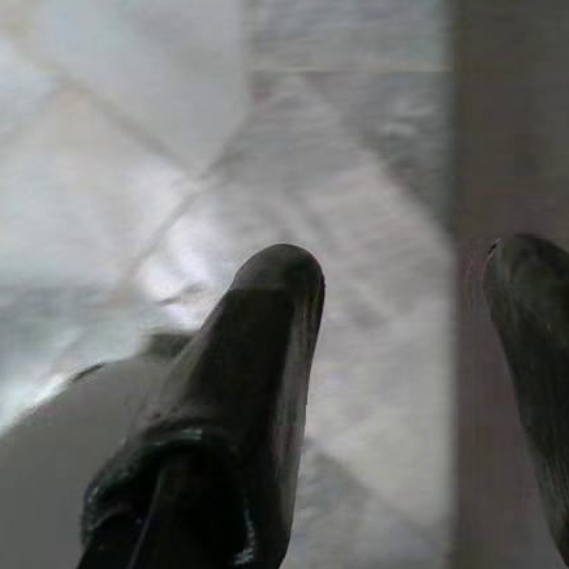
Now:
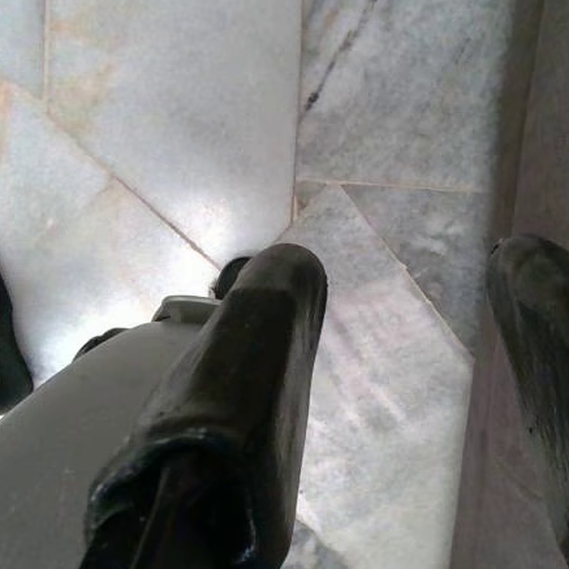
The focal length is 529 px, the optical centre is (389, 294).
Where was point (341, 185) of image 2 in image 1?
[300, 72]
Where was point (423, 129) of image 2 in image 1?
[380, 9]
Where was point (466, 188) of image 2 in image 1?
[429, 67]
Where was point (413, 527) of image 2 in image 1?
[414, 430]
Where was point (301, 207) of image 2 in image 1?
[260, 98]
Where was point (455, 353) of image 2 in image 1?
[437, 240]
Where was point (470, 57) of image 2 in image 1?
out of view
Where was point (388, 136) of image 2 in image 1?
[342, 18]
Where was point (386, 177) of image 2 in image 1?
[344, 61]
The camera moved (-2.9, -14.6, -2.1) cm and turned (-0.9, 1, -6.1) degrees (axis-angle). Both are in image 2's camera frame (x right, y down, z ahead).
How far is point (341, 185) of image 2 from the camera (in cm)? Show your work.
Same point in image 1: (300, 72)
Lens distortion: small
With the camera's turn undone = (300, 72) rotated by (0.9, -1, 6.1) degrees = (315, 53)
Parallax in y = 53 - 185 = -132 px
Pixels from centre = 53 - 294 = -241 px
Depth = (focal length * move down - pixels from centre * move ahead) / parallax = (529 * (-14.6) - (-241) * (-2.1)) / (-132) = (-7723.4 - 506.1) / (-132) = -8229.5 / (-132) = 62.3 cm
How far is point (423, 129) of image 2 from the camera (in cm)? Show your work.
Same point in image 1: (380, 9)
Lens distortion: small
With the camera's turn undone = (380, 9) rotated by (0.9, -1, 6.1) degrees = (402, -2)
Parallax in y = -2 - 129 = -131 px
Pixels from centre = -2 - 294 = -296 px
Depth = (focal length * move down - pixels from centre * move ahead) / parallax = (529 * (-14.6) - (-296) * (-2.1)) / (-131) = (-7723.4 - 621.6) / (-131) = -8345 / (-131) = 63.7 cm
